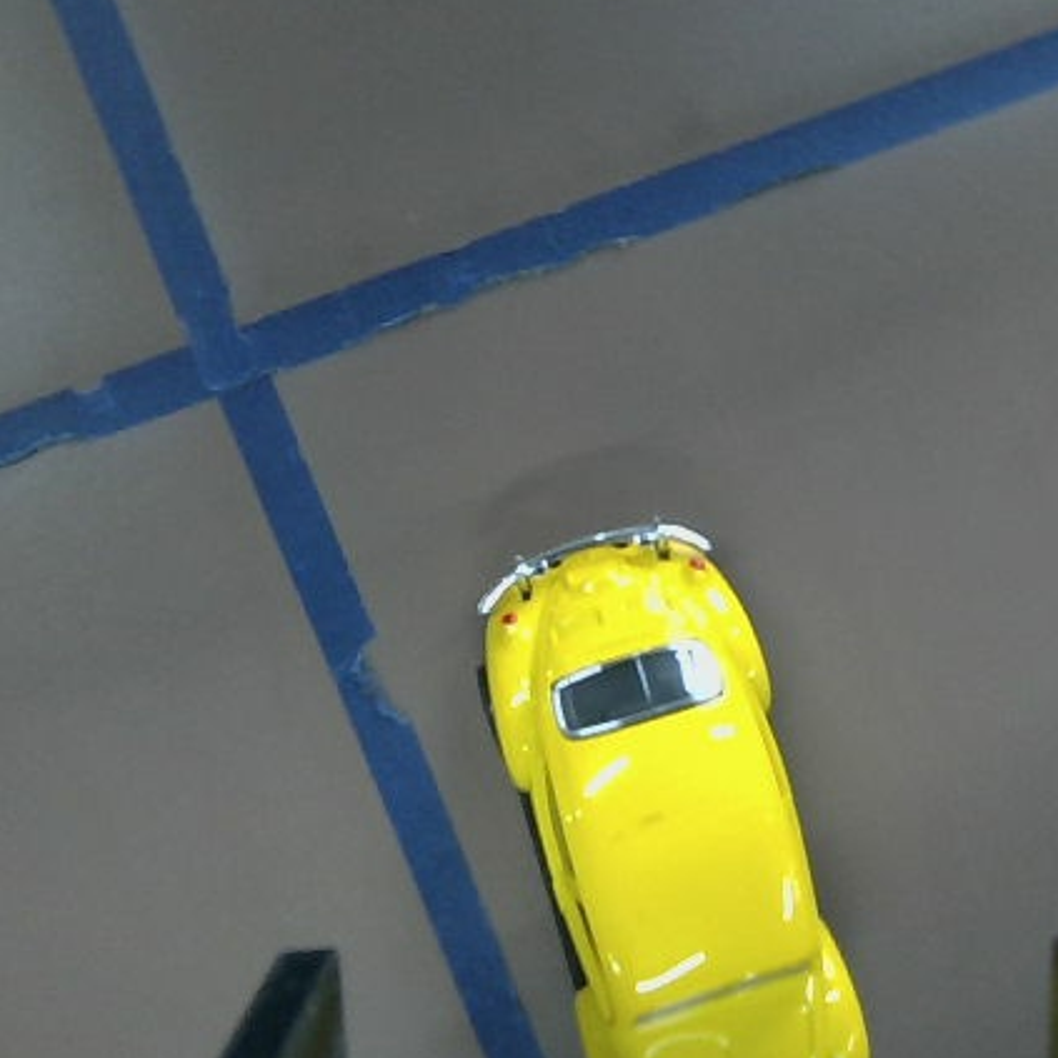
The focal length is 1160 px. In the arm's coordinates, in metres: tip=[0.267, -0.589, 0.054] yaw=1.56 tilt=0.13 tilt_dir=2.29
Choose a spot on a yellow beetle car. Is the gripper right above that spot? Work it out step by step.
Yellow beetle car: at (624, 674)
Going straight down, the gripper lands at: (666, 921)
Gap right in the picture ≈ -0.005 m
Gap up in the picture ≈ 0.039 m
Picture right, in the arm's axes = (cos(yaw), sin(yaw)) = (cos(1.56), sin(1.56)) = (0.011, 1.000)
Picture up, in the arm's axes = (-sin(yaw), cos(yaw)) = (-1.000, 0.011)
Move = gap right · picture right + gap up · picture up = -0.005 · (0.011, 1.000) + 0.039 · (-1.000, 0.011) = (-0.039, -0.005) m
New position = tip + move = (0.267, -0.589) + (-0.039, -0.005) = (0.228, -0.594) m
Distance to move = √((-0.039)² + (-0.005)²) = 0.039 m
Lined up (within 0.02 m)? 0.039 ≥ 0.02, so no
